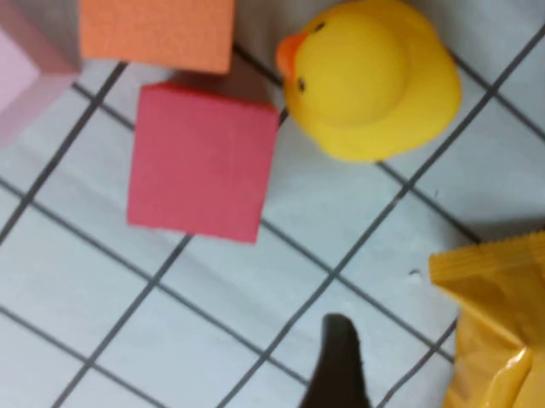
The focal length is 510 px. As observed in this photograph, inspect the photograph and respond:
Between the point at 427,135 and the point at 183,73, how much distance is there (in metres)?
0.080

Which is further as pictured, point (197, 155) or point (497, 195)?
point (497, 195)

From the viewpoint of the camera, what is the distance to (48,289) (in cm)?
18.4

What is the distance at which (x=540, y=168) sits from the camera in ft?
0.606

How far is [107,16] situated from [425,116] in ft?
0.308

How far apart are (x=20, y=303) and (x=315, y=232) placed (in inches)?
4.22

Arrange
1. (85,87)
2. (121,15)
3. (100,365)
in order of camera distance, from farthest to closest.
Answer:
(100,365), (85,87), (121,15)

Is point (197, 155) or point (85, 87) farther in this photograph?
point (85, 87)

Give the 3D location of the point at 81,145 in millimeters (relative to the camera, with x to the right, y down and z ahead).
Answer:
(-63, -23, 173)

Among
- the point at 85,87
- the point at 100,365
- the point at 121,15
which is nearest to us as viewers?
the point at 121,15

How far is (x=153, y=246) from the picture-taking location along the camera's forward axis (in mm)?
182

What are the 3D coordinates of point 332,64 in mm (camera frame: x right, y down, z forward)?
(16, -40, 136)

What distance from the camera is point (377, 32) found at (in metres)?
0.132

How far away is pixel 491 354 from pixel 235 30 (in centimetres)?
13.1

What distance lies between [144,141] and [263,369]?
102 millimetres

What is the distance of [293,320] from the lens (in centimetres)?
19.2

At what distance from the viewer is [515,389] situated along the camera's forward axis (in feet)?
0.533

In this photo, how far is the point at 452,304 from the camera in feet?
0.640

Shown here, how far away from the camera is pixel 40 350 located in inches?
7.44

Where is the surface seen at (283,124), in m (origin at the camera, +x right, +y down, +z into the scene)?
(0.005, -0.031, 0.174)

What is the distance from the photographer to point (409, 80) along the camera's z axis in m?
0.148

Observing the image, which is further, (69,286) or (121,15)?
(69,286)

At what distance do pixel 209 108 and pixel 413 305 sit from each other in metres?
0.109
